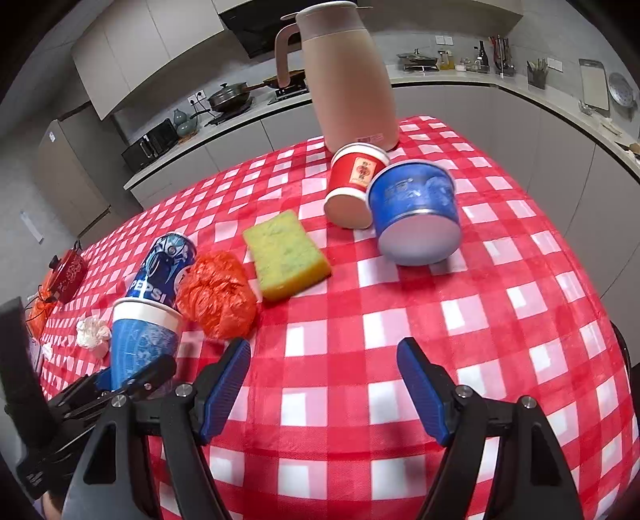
Estimate the distance from the camera to the spot at pixel (491,167). (in centimetres) Answer in JSON.
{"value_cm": 26.6}
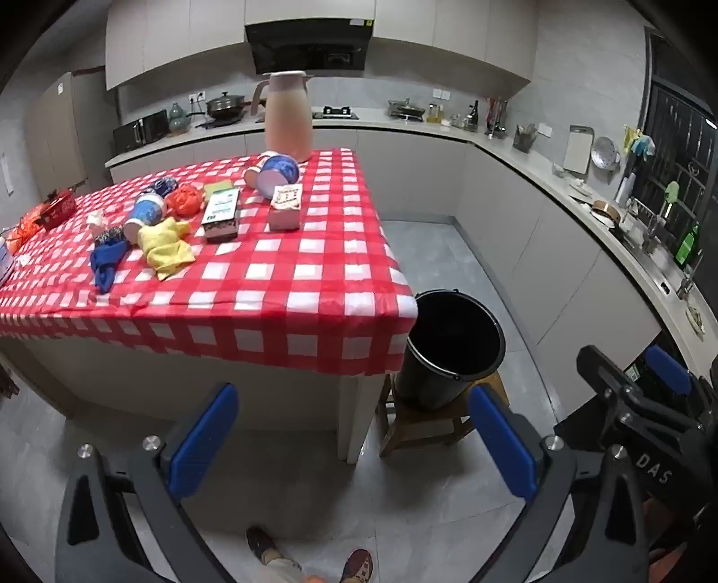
Estimate the distance from the camera to the spot at pixel (137,172). (in centimetres) Answer in JSON.
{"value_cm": 156.5}
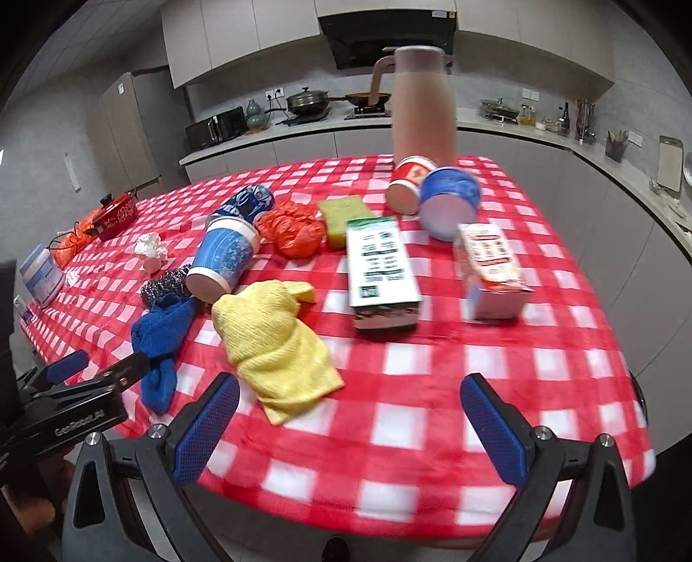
Estimate the distance from the camera to the spot at pixel (413,455). (in centimetres) Answer in JSON.
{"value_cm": 14.7}
